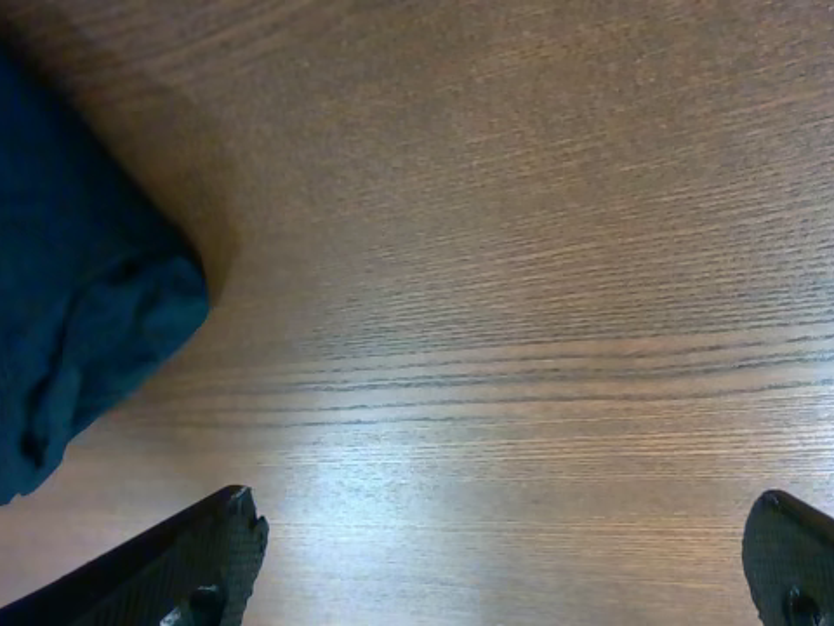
In gripper-forward terms, how far away is the navy garment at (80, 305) from the tips, in inches? A rough figure will do.
6
Could you tell me how far to the left or right the navy garment is from the fingers, in inches? A rough figure will do.
8 to the left
